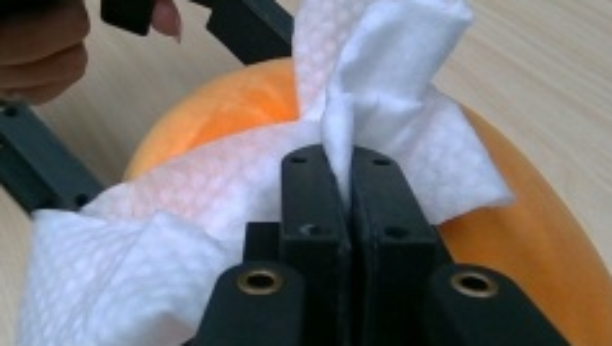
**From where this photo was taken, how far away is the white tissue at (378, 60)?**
Roughly 9.6cm from the viewpoint.

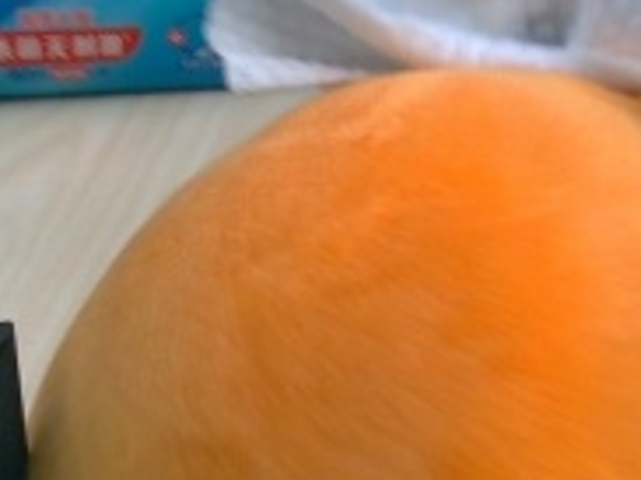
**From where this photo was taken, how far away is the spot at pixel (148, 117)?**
Roughly 29.5cm from the viewpoint.

